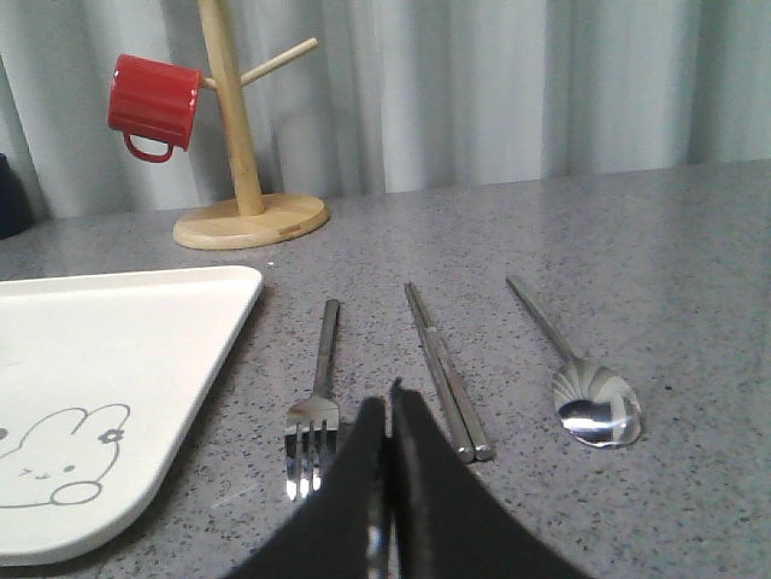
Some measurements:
Sliding the camera sideways to get the tray located at (x=111, y=358) out of the shot quickest, which way should it move, left or right?
A) left
B) right
Answer: B) right
If the arm is centered on the silver fork located at (x=311, y=428) and needs to be centered on the spoon located at (x=595, y=403), does it move right or left in the camera view?
A) right
B) left
Answer: A) right
Drag the spoon located at (x=595, y=403) horizontally toward the nearest side edge of the frame. Which of its sides is at the back, left or right?
A) left
B) right
Answer: A) left
